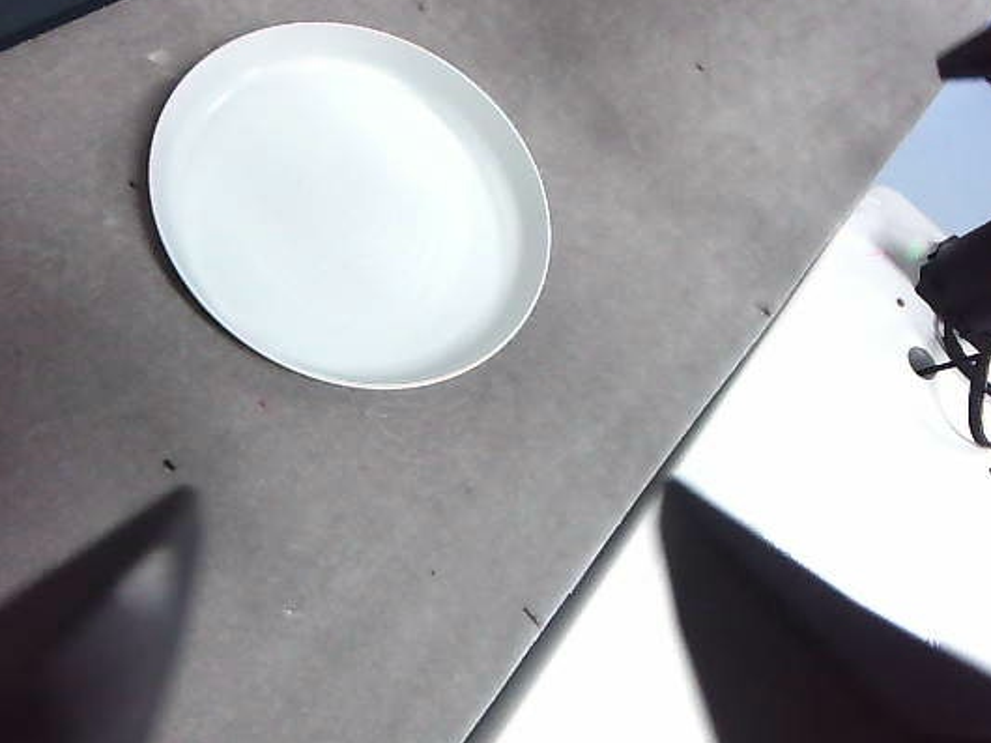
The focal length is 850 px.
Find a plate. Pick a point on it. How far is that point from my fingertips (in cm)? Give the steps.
Where the fingertips would meet: at (437, 504), depth ~ 12.3 cm
Plate: at (348, 197), depth ~ 39.7 cm
Ahead = object depth - fingertip depth = 39.7 - 12.3 = 27.4 cm
Right of the fingertips ~ -4.0 cm
Down from the fingertips ~ -7.8 cm
Straight-line distance = sqrt(ahead**2 + right**2 + down**2) = sqrt(27.4**2 + (-4.0)**2 + (-7.8)**2) = 28.8 cm
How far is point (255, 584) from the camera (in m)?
0.32
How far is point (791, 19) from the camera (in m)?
0.58
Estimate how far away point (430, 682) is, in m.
0.33
